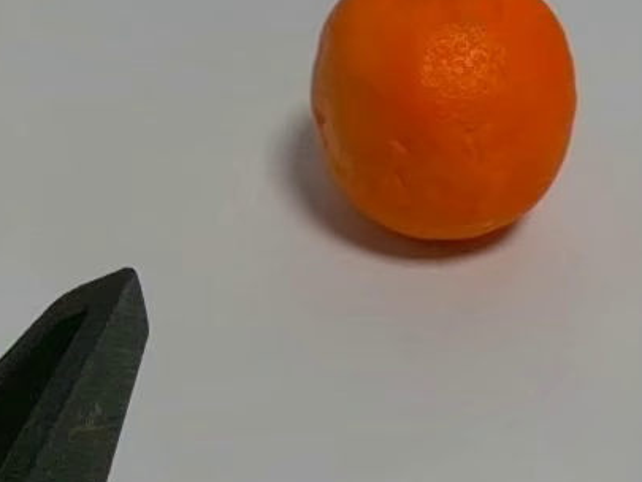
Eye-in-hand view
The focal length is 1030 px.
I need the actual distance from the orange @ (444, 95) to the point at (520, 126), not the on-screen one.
22 mm
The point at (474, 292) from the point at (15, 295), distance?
125 mm
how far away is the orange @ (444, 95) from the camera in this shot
259 mm
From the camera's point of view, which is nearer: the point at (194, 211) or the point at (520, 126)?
The point at (520, 126)
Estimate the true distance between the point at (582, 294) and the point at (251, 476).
112 mm
